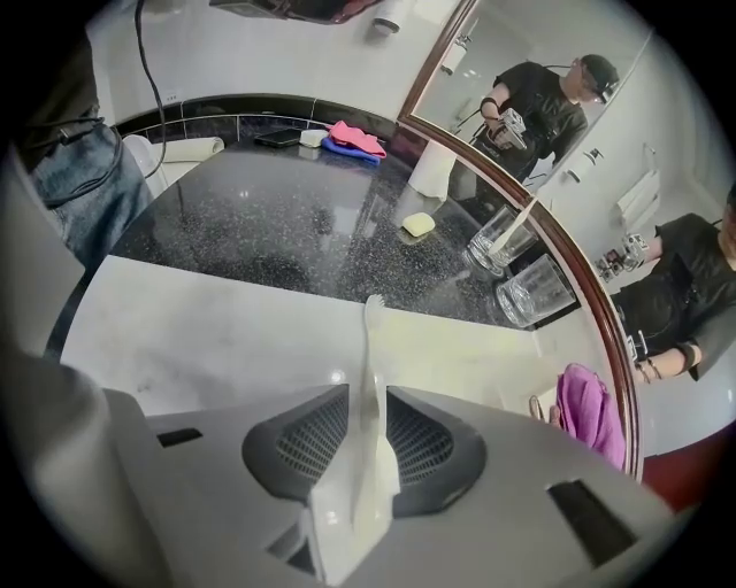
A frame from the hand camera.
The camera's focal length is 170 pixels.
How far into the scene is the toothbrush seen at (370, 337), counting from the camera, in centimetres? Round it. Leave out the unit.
14
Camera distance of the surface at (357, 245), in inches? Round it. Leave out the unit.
7
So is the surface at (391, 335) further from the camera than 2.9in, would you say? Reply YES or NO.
YES
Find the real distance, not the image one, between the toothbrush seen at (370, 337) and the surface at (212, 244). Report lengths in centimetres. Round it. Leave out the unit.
17
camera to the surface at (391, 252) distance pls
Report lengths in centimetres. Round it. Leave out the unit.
20
